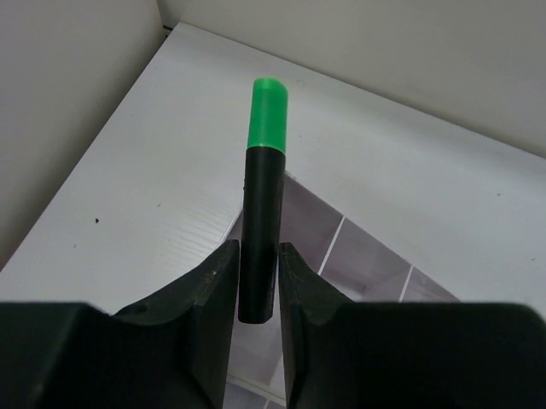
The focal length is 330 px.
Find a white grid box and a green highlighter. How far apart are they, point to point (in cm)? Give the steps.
White grid box: at (367, 256), depth ≈ 21.4 cm
Green highlighter: at (264, 170), depth ≈ 13.8 cm
Gap in the image plane ≈ 7.9 cm
Depth gap = 21.4 - 13.8 = 7.6 cm
Distance = √(gap in the image plane² + depth gap²) = √(7.9² + 7.6²) = 11.0 cm
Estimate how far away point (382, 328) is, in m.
0.033
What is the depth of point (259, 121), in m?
0.144
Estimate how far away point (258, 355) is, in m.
0.258
